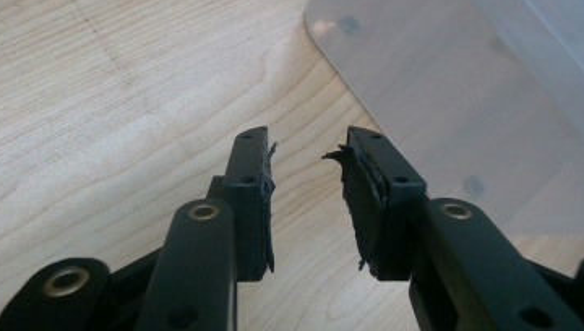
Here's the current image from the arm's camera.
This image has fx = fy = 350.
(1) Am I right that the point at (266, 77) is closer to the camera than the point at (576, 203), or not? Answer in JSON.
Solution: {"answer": false}
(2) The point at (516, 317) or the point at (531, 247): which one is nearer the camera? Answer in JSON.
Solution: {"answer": "point at (516, 317)"}
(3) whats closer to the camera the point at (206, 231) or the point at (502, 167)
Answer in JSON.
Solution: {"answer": "point at (206, 231)"}
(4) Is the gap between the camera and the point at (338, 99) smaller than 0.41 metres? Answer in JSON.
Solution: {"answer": true}
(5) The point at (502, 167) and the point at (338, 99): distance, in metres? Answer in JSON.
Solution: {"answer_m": 0.087}
